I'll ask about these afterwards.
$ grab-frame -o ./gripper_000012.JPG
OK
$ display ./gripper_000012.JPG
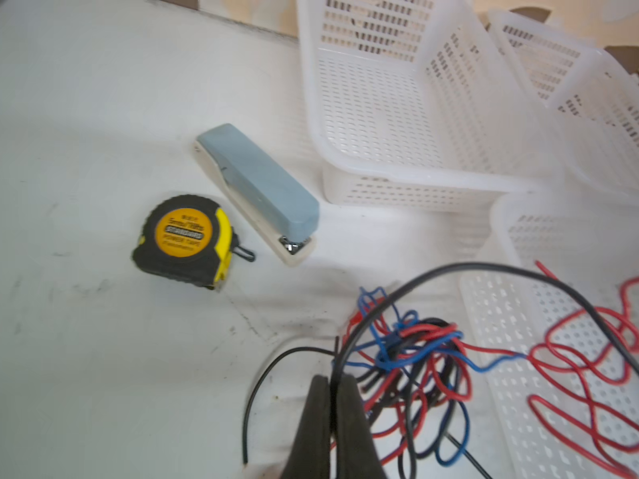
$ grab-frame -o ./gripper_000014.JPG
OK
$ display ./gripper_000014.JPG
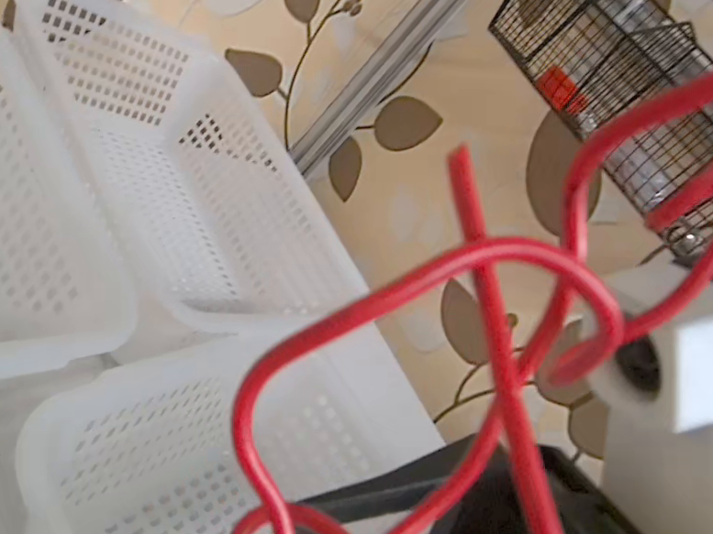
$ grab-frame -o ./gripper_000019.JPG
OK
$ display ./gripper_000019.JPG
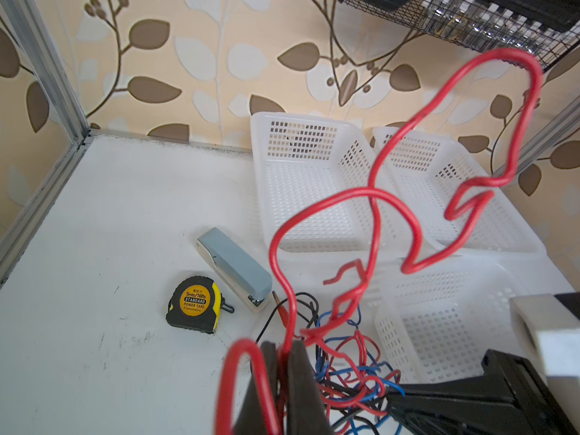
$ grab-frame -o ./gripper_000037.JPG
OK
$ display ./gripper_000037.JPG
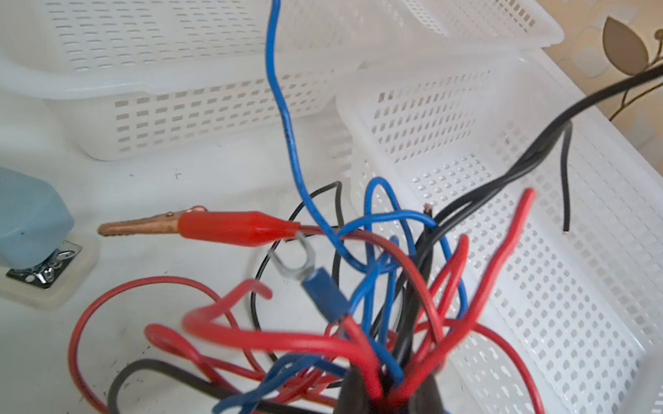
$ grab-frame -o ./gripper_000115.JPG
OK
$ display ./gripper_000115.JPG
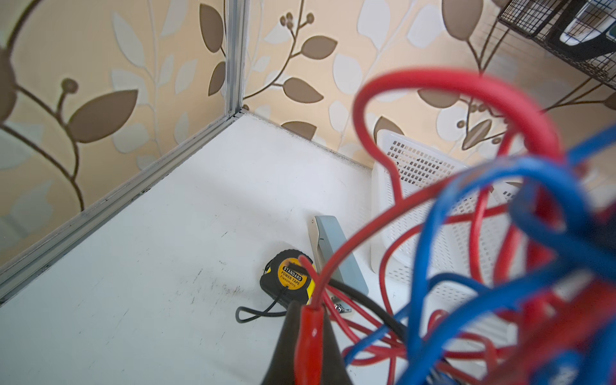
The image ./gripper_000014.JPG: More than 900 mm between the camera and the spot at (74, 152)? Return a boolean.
false
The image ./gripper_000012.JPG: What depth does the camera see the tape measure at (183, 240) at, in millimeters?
about 223 mm
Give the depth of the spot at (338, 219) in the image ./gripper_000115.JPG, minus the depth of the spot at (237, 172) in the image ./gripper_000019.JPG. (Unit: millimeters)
-128 mm
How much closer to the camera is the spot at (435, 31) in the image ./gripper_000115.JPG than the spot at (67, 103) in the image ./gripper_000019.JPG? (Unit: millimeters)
76 mm
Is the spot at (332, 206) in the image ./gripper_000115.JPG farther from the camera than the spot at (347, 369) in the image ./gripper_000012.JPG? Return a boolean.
true
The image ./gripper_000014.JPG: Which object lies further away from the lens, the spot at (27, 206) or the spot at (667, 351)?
the spot at (27, 206)
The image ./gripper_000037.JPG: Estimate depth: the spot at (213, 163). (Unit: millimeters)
about 314 mm
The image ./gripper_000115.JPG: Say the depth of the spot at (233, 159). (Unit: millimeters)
about 456 mm
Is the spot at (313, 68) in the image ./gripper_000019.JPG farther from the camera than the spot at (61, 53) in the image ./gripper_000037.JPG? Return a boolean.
true
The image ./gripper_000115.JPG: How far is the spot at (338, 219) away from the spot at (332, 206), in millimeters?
about 32 mm
